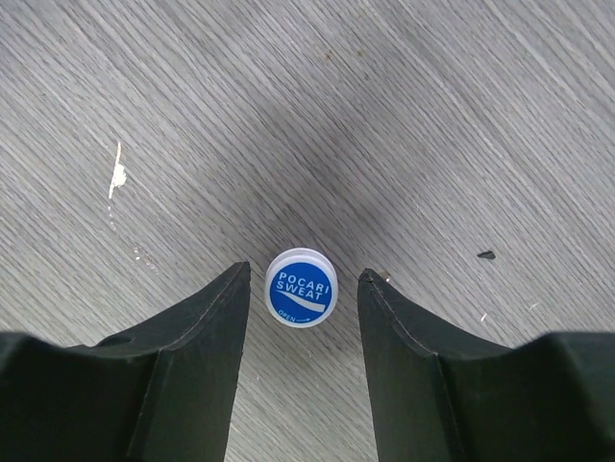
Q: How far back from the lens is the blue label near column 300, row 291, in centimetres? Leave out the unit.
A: 14.5
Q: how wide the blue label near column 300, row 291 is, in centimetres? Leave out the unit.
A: 2.4
